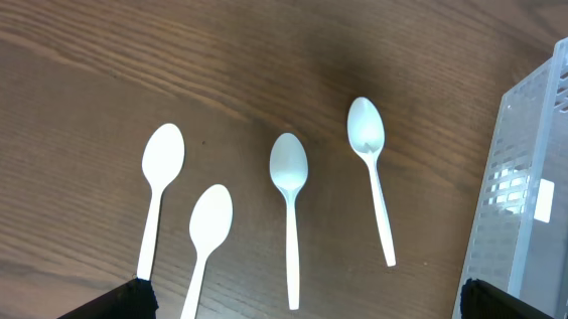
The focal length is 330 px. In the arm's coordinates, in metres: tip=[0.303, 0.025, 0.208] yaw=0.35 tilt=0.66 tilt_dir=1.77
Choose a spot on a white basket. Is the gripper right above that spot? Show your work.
White basket: at (547, 242)
Going straight down, the gripper lands at: (275, 262)
Offset right in the picture ≈ 0.280 m
Offset up in the picture ≈ 0.022 m
Picture right, in the arm's axes = (cos(yaw), sin(yaw)) = (cos(0.35), sin(0.35)) = (0.939, 0.343)
Picture up, in the arm's axes = (-sin(yaw), cos(yaw)) = (-0.343, 0.939)
Move = offset right × picture right + offset up × picture up = 0.280 × (0.939, 0.343) + 0.022 × (-0.343, 0.939) = (0.255, 0.117) m
New position = tip + move = (0.303, 0.025) + (0.255, 0.117) = (0.558, 0.142) m
Length of the move = √(0.255² + 0.117²) = 0.281 m
Lined up (within 0.02 m)? 0.281 ≥ 0.02, so no
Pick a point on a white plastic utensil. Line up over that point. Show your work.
White plastic utensil: at (289, 167)
Going straight down, the gripper lands at: (275, 262)
Offset right in the picture ≈ 0.010 m
Offset up in the picture ≈ 0.091 m
Picture right, in the arm's axes = (cos(yaw), sin(yaw)) = (cos(0.35), sin(0.35)) = (0.939, 0.343)
Picture up, in the arm's axes = (-sin(yaw), cos(yaw)) = (-0.343, 0.939)
Move = offset right × picture right + offset up × picture up = 0.010 × (0.939, 0.343) + 0.091 × (-0.343, 0.939) = (-0.022, 0.089) m
New position = tip + move = (0.303, 0.025) + (-0.022, 0.089) = (0.281, 0.114) m
Length of the move = √((-0.022)² + 0.089²) = 0.092 m
Lined up before moving (within 0.02 m)? 0.092 ≥ 0.02, so no
